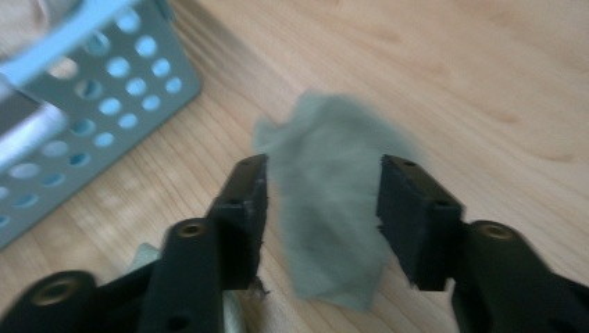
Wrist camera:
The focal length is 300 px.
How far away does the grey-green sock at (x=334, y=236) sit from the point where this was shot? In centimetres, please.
15.4 cm

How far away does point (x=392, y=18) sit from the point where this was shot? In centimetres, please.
20.0 cm

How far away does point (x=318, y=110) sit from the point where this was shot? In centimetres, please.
17.6 cm

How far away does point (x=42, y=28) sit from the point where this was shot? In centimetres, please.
18.9 cm

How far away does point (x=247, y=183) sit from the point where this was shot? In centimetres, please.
8.5 cm

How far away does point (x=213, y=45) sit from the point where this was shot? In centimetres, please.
19.8 cm

